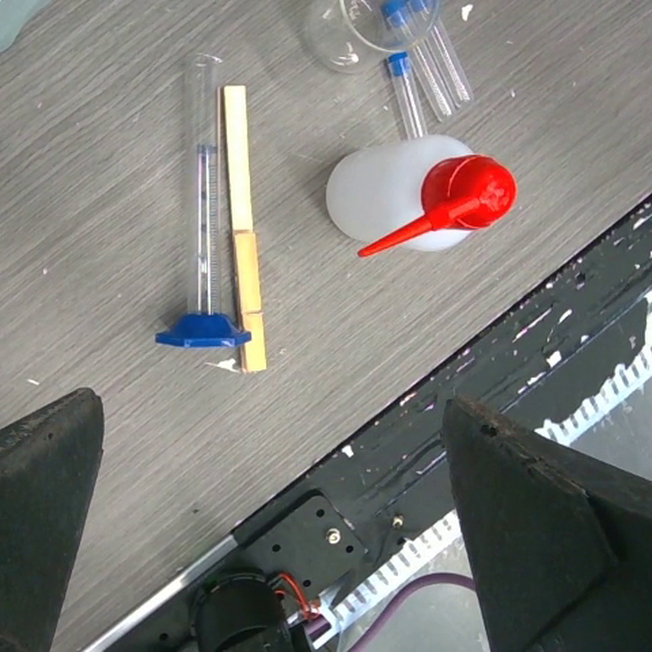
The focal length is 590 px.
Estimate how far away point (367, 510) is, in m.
0.44
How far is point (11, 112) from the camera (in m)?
0.33
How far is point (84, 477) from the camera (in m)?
0.14
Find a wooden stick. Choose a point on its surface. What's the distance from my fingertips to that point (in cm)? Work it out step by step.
Where the fingertips would meet: pixel (271, 400), depth ≈ 14.9 cm
Wooden stick: pixel (235, 91), depth ≈ 34.7 cm
Forward = object depth - fingertip depth = 34.7 - 14.9 = 19.8 cm
Right of the fingertips ≈ -2.4 cm
Down from the fingertips ≈ -15.9 cm
Total distance = √(forward² + right² + down²) = √(19.8² + (-2.4)² + (-15.9)²) = 25.5 cm
